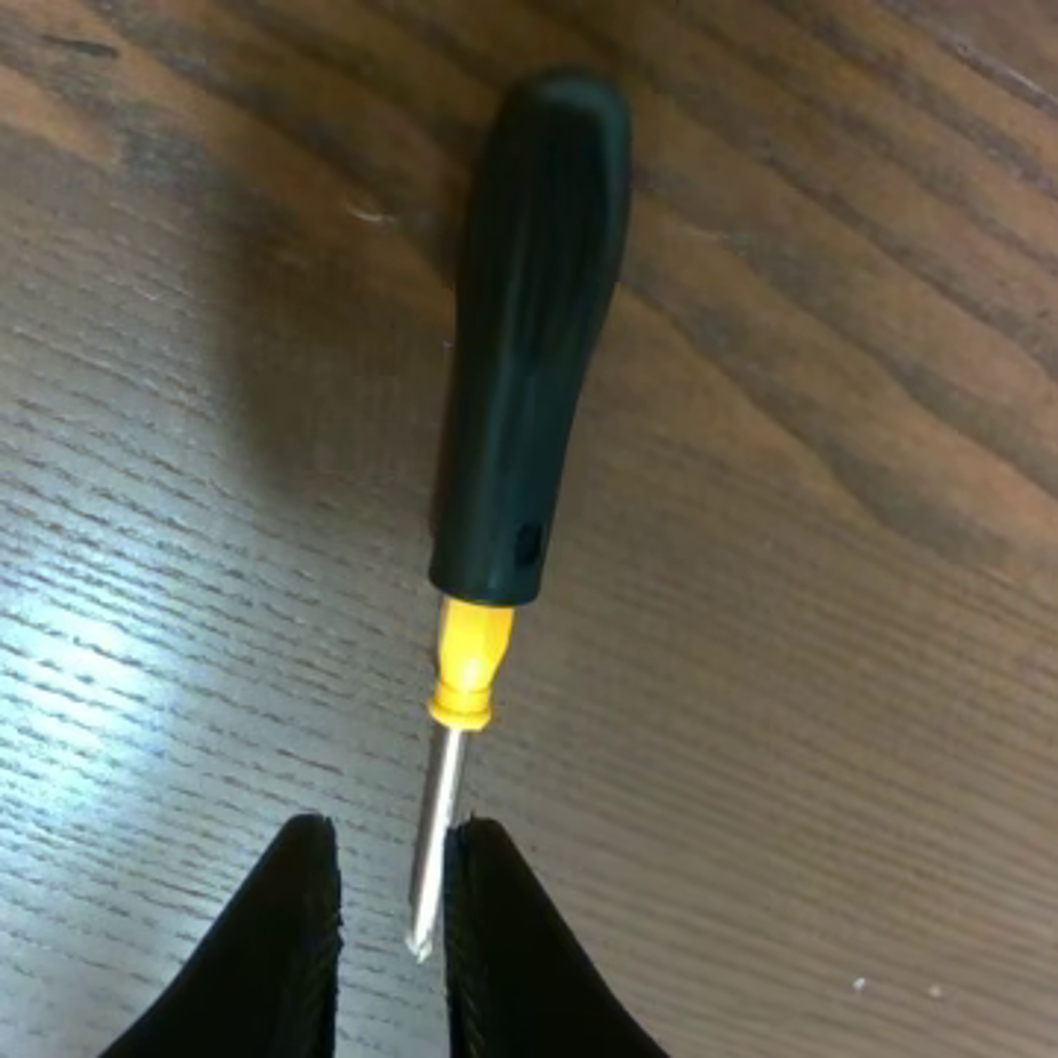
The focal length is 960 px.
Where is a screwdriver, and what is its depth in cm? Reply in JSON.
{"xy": [548, 210], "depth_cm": 13.2}
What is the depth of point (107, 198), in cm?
14.1
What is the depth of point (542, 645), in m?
0.169
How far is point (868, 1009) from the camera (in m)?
0.200
